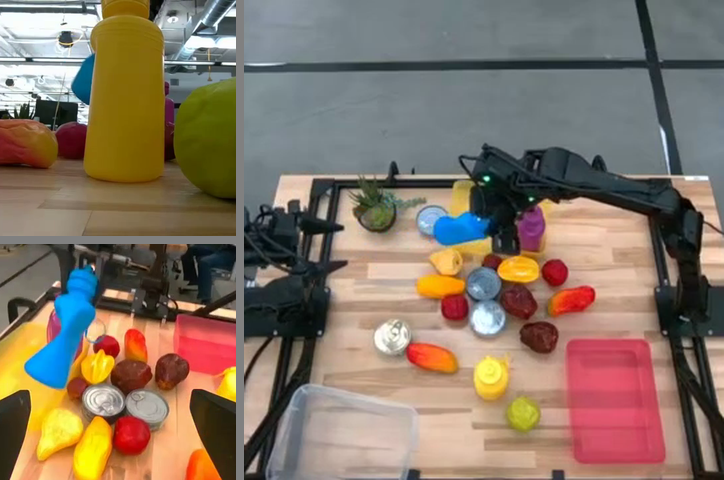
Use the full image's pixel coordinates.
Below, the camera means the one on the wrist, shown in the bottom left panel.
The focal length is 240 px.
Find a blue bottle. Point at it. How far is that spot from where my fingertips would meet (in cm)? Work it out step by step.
Where the fingertips would meet: pixel (114, 400), depth ≈ 11.0 cm
Blue bottle: pixel (61, 341), depth ≈ 33.0 cm
Forward = object depth - fingertip depth = 33.0 - 11.0 = 22.0 cm
Right of the fingertips ≈ -5.2 cm
Down from the fingertips ≈ -4.3 cm
Straight-line distance = √(forward² + right² + down²) = √(22.0² + (-5.2)² + (-4.3)²) = 23.0 cm
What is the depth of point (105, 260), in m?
0.35
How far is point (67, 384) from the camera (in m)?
0.51
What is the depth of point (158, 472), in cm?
39.7
